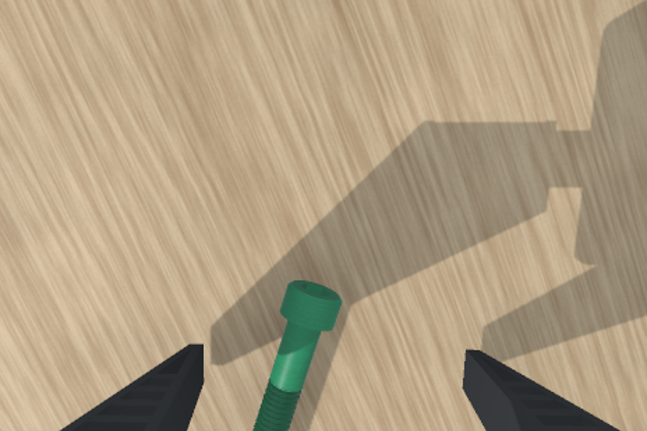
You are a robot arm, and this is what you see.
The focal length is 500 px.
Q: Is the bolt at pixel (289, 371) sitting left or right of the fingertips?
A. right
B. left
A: B
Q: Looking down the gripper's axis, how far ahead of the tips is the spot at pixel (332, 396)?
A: 0.6 cm
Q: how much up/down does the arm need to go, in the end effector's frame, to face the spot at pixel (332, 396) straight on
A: Down: 1.3 cm
